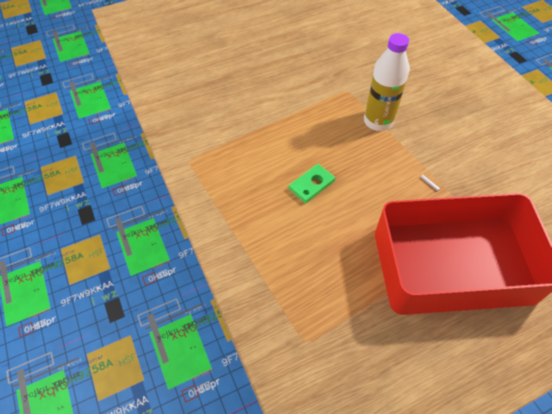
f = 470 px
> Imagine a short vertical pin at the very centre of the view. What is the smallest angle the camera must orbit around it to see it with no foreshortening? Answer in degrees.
56
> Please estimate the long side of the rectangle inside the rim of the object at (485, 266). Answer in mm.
211
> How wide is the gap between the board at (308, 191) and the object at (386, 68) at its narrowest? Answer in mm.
133
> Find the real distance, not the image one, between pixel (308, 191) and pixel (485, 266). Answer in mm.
287
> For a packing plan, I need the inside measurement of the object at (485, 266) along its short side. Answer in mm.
139
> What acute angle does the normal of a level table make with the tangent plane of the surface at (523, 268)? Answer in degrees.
89
